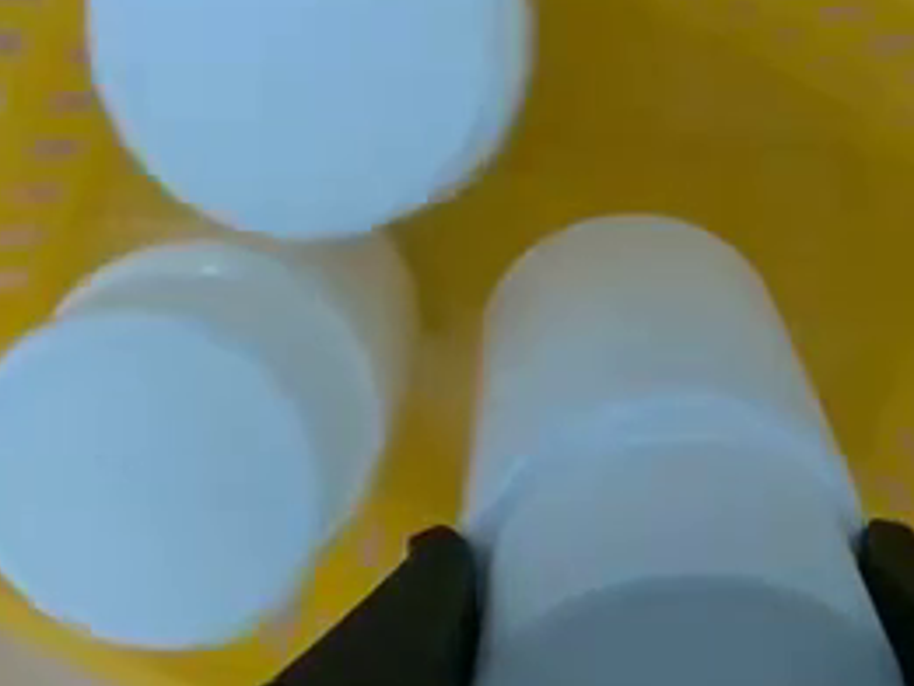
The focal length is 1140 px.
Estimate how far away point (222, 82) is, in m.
0.109
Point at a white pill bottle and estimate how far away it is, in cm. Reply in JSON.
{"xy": [667, 600], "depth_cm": 8.2}
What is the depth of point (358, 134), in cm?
11.1
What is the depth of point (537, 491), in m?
0.095
